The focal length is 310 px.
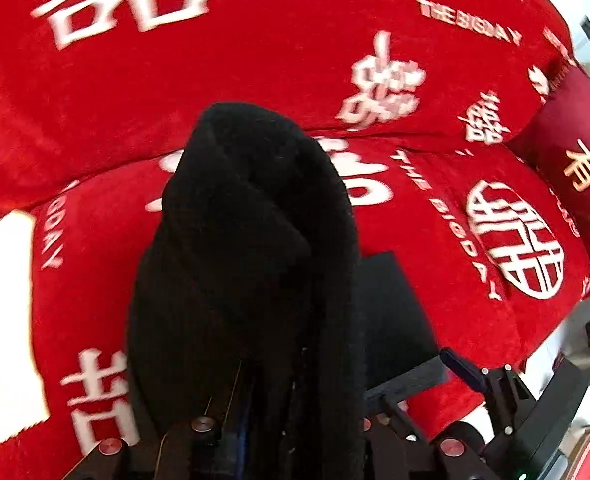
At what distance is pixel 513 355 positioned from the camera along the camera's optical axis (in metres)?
0.41

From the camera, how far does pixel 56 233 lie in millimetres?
349

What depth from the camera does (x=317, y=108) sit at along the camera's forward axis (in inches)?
18.81

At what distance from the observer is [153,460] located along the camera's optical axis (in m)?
0.06

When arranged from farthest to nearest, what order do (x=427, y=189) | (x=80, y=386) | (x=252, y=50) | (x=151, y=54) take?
(x=427, y=189) → (x=252, y=50) → (x=151, y=54) → (x=80, y=386)

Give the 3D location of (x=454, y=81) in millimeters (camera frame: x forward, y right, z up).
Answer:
(525, 337, 350)

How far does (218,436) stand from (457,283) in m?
0.45

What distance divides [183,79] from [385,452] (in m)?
0.44

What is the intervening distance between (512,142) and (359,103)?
625 mm

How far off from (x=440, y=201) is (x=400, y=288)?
0.29m

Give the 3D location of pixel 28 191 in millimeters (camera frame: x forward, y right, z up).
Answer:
(345, -419, 99)

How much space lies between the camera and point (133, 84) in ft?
1.07

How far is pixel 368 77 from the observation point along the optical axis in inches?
18.06

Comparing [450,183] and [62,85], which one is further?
[450,183]

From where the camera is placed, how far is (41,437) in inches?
7.97

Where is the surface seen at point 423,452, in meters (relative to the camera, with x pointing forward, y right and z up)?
(0.058, 0.034, -0.052)

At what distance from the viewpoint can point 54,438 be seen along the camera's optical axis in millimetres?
205

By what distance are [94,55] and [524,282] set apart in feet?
2.64

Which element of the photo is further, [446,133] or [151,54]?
[446,133]

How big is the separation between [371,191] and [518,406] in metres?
0.38

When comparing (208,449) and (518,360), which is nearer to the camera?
(208,449)

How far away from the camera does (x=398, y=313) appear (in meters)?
0.32

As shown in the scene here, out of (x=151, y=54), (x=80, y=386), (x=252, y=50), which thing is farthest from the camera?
(x=252, y=50)
